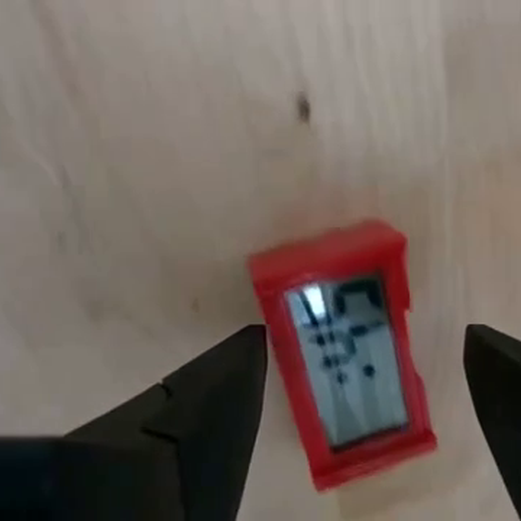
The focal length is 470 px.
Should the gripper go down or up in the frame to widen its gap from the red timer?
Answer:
Down.
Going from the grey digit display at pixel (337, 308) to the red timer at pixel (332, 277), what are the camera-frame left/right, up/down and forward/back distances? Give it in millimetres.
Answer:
Left by 1 millimetre, up by 7 millimetres, back by 3 millimetres.
